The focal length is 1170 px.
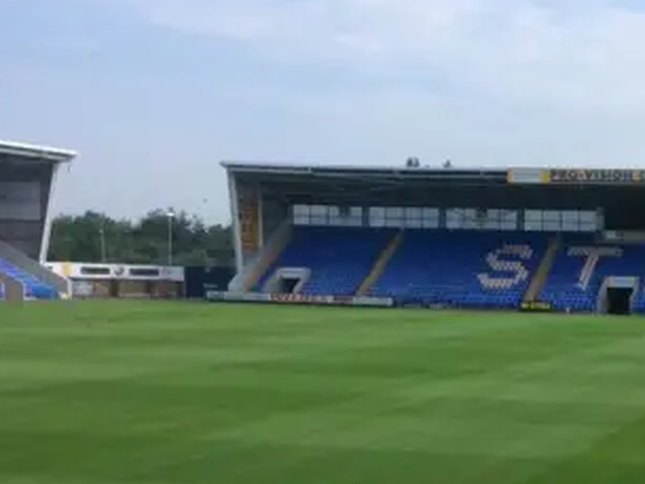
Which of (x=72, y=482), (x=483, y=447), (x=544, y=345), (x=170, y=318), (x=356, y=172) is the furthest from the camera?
(x=356, y=172)

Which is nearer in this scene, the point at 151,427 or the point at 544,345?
the point at 151,427

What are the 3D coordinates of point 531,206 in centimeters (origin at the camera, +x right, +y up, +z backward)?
(1321, 227, -7275)

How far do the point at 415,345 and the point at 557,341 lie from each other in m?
5.21

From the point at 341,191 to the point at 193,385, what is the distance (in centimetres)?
5404

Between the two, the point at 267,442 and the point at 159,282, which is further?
the point at 159,282

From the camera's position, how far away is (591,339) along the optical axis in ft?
114

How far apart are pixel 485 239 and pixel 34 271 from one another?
89.6 feet

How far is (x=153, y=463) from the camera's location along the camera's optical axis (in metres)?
12.2

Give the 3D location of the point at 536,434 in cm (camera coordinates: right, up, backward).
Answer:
(266, -240, -1438)

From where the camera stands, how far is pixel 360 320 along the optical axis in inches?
1756

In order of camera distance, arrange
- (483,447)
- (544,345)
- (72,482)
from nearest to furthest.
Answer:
(72,482), (483,447), (544,345)

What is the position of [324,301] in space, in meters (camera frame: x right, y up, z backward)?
(0.15, -3.43, -67.83)

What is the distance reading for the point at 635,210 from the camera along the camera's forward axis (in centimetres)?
7006

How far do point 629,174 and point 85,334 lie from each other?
36920 millimetres

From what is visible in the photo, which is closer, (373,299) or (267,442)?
(267,442)

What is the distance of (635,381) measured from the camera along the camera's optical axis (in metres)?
21.7

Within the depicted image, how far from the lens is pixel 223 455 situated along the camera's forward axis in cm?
1270

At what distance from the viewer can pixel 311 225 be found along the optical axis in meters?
76.8

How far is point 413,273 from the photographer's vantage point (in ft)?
229

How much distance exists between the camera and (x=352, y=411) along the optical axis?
54.1ft

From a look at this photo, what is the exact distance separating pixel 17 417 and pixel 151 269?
60814mm

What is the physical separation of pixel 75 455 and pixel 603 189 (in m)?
58.3
